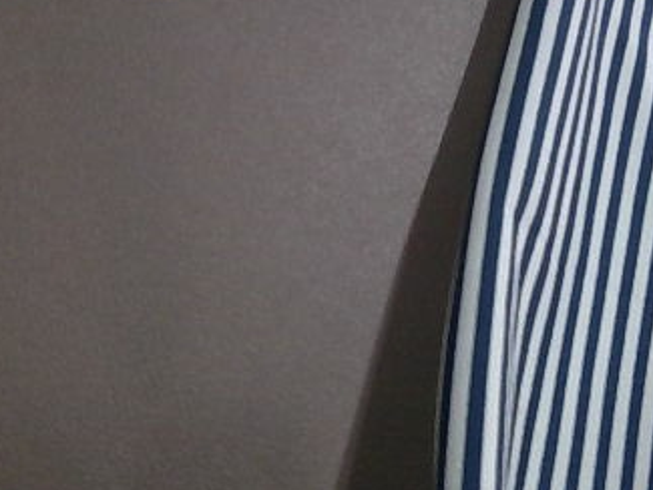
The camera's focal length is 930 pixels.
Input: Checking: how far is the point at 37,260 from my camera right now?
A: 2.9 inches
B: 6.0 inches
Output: B
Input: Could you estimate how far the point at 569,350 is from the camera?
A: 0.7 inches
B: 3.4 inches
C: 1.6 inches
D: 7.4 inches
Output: D
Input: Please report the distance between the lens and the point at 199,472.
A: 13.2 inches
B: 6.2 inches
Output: B
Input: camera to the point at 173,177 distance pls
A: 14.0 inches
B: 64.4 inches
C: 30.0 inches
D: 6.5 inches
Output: D
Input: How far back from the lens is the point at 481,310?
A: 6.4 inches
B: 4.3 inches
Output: A
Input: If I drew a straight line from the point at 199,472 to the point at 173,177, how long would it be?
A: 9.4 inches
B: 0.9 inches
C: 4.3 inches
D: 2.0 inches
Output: D
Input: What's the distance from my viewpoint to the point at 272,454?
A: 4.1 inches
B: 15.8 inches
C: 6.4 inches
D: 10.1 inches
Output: C
